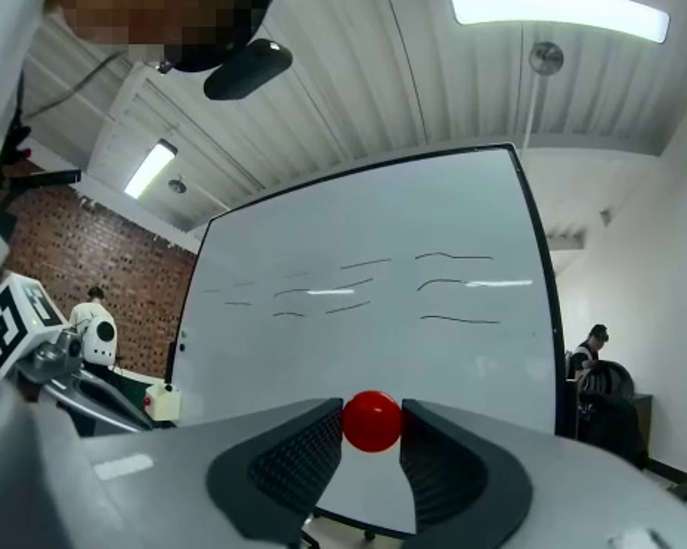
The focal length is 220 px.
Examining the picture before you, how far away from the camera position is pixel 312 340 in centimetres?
44.7

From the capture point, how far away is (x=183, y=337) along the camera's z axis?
670 millimetres

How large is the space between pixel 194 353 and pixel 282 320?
37.5cm

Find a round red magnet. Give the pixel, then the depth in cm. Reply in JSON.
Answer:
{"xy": [371, 421], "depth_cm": 9.3}

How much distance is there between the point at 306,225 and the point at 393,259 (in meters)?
0.260

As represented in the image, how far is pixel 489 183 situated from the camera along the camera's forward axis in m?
0.399

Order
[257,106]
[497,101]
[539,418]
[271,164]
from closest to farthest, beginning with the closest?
1. [539,418]
2. [497,101]
3. [257,106]
4. [271,164]

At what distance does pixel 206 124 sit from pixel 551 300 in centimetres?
209.9

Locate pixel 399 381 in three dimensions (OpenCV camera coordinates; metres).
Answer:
(0.092, 0.181, 0.342)

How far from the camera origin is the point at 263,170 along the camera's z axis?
181.5cm

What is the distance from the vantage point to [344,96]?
1212 mm

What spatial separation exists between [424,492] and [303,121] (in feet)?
5.863

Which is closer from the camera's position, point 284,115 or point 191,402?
point 191,402

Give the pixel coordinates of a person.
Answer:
(590,350)

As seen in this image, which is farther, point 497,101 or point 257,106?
point 257,106

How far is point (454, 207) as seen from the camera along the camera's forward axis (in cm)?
41.6

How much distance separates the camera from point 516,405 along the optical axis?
0.244 m

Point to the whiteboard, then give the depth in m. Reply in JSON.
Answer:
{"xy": [368, 318], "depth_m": 0.411}

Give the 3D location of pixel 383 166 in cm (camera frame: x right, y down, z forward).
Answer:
(9.8, -28.1, 54.1)

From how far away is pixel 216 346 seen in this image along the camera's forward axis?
575mm
